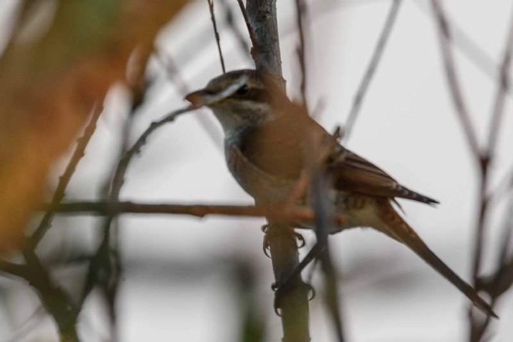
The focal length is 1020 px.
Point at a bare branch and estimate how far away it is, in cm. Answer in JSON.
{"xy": [191, 211], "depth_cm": 48.2}
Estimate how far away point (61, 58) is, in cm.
38.5
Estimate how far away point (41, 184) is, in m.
0.388
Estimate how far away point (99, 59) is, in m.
0.395
